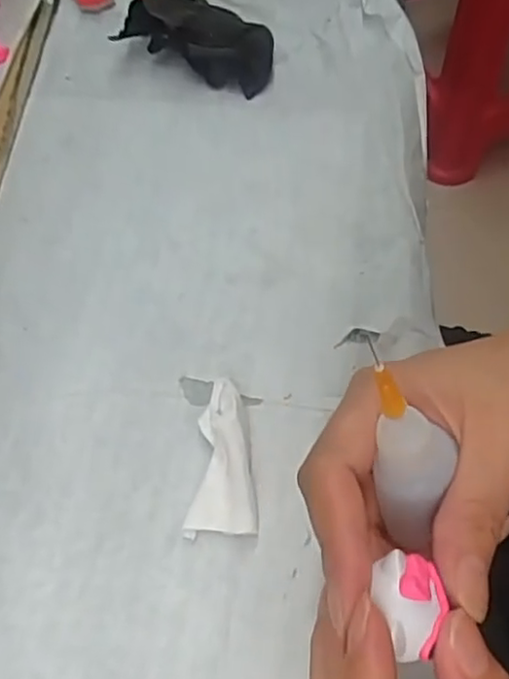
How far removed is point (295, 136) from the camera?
0.373m

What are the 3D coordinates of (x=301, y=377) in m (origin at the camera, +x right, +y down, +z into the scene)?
(0.022, 0.018, 0.305)

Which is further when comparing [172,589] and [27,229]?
[27,229]

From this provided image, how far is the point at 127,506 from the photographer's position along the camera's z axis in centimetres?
28.6

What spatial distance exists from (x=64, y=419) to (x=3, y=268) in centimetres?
9.2

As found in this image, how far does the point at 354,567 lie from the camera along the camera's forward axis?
0.156 metres

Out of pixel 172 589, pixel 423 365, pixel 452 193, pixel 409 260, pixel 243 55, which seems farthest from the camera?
pixel 452 193

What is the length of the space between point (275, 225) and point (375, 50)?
14.2 cm

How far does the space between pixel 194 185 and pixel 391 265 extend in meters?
0.115

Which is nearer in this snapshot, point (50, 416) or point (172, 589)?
point (172, 589)

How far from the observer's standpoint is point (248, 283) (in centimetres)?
33.3

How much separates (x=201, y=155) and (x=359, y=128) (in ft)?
0.297

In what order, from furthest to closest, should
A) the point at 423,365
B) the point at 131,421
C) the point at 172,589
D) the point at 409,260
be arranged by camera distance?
the point at 409,260 > the point at 131,421 > the point at 172,589 > the point at 423,365

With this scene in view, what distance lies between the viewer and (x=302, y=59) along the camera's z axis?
15.85 inches

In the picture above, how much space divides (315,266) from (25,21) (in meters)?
0.235

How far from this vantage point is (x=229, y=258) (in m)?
0.343

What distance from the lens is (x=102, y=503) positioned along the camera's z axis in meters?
0.287

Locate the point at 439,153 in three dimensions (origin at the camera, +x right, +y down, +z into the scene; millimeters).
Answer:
(356, -355, 1248)

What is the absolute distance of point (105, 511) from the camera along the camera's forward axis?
28.6cm

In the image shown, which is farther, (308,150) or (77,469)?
(308,150)

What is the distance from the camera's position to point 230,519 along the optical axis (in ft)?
0.889

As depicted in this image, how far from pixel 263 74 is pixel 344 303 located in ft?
0.520

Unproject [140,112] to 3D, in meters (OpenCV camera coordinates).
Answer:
(-0.065, -0.131, 0.391)
